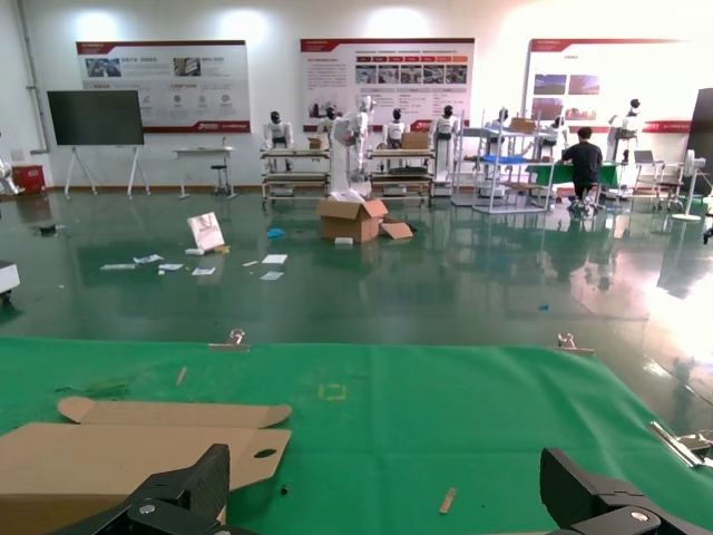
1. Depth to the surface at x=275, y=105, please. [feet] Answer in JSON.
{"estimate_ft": 20.2}
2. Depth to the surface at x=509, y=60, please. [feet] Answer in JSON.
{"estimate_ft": 19.5}
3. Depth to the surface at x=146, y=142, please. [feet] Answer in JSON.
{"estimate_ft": 20.7}
